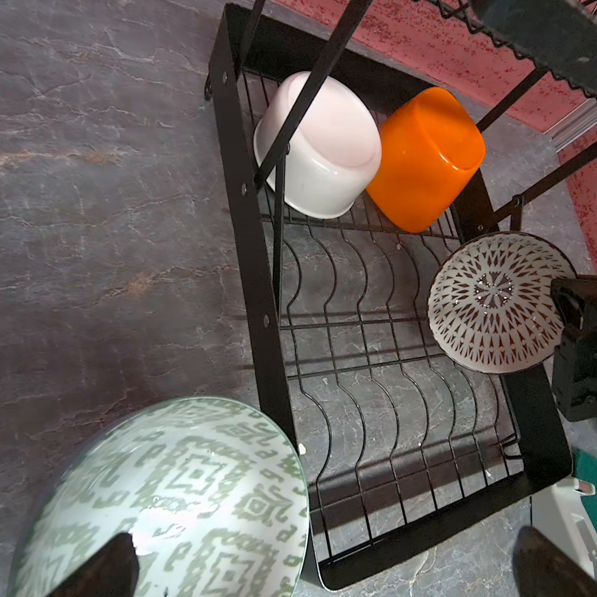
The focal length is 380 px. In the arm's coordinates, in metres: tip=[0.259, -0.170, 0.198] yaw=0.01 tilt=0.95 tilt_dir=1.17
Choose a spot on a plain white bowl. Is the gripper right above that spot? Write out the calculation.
Plain white bowl: at (319, 149)
Where the gripper would land: (210, 526)
Gap right in the picture ~ 0.057 m
Gap up in the picture ~ 0.246 m
Picture right, in the arm's axes = (cos(yaw), sin(yaw)) = (cos(0.01), sin(0.01)) = (1.000, 0.010)
Picture up, in the arm's axes = (-sin(yaw), cos(yaw)) = (-0.010, 1.000)
Move = gap right * picture right + gap up * picture up = 0.057 * (1.000, 0.010) + 0.246 * (-0.010, 1.000) = (0.055, 0.247) m
New position = tip + move = (0.259, -0.170) + (0.055, 0.247) = (0.314, 0.077) m
Distance to move = sqrt(0.055**2 + 0.247**2) = 0.253 m
Lined up (within 0.02 m)? 0.253 >= 0.02, so no
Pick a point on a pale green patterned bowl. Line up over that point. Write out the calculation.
Pale green patterned bowl: at (164, 513)
Where the gripper would land: (210, 526)
Gap right in the picture ~ -0.022 m
Gap up in the picture ~ 0.006 m
Picture right, in the arm's axes = (cos(yaw), sin(yaw)) = (cos(0.01), sin(0.01)) = (1.000, 0.010)
Picture up, in the arm's axes = (-sin(yaw), cos(yaw)) = (-0.010, 1.000)
Move = gap right * picture right + gap up * picture up = -0.022 * (1.000, 0.010) + 0.006 * (-0.010, 1.000) = (-0.022, 0.006) m
New position = tip + move = (0.259, -0.170) + (-0.022, 0.006) = (0.237, -0.164) m
Distance to move = sqrt((-0.022)**2 + 0.006**2) = 0.023 m
Lined up before moving (within 0.02 m)? 0.023 >= 0.02, so no
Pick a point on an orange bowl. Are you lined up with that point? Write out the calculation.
Orange bowl: at (427, 158)
Where the gripper would land: (210, 526)
Gap right in the picture ~ 0.155 m
Gap up in the picture ~ 0.267 m
Picture right, in the arm's axes = (cos(yaw), sin(yaw)) = (cos(0.01), sin(0.01)) = (1.000, 0.010)
Picture up, in the arm's axes = (-sin(yaw), cos(yaw)) = (-0.010, 1.000)
Move = gap right * picture right + gap up * picture up = 0.155 * (1.000, 0.010) + 0.267 * (-0.010, 1.000) = (0.152, 0.269) m
New position = tip + move = (0.259, -0.170) + (0.152, 0.269) = (0.411, 0.099) m
Distance to move = sqrt(0.152**2 + 0.269**2) = 0.309 m
Lined up (within 0.02 m)? 0.309 >= 0.02, so no
